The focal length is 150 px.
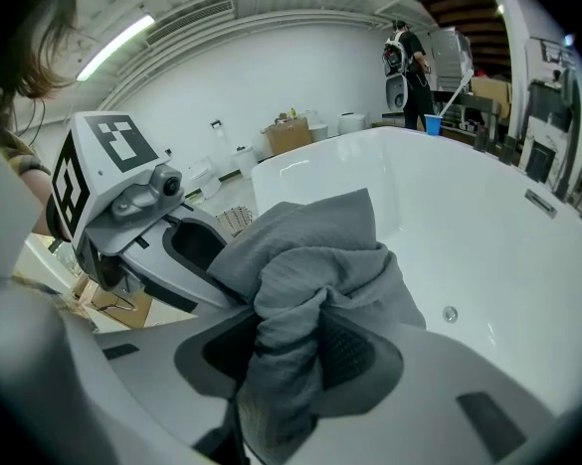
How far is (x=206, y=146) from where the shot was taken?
2360mm

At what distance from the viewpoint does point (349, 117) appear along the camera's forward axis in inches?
89.37

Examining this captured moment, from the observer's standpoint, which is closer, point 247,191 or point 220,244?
point 220,244

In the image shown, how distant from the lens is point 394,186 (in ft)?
2.019

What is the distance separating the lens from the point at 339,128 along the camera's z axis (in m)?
2.624

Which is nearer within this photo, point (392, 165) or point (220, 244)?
point (220, 244)

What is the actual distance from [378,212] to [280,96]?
2.829 metres

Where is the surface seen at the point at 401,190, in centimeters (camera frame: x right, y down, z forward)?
(51.5, -19.8, 59.4)

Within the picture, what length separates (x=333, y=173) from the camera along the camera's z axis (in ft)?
1.963

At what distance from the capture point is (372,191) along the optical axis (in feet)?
2.076

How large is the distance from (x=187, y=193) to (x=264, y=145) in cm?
188.7

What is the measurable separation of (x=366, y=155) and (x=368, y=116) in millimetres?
3291

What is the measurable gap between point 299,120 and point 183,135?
211.0cm

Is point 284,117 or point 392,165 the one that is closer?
point 392,165

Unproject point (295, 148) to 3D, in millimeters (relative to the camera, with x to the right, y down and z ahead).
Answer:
(75, -1282, 2105)

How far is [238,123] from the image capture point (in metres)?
2.273

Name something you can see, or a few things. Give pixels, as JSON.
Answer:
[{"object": "cloth", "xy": [314, 262]}]

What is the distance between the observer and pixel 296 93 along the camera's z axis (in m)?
2.147
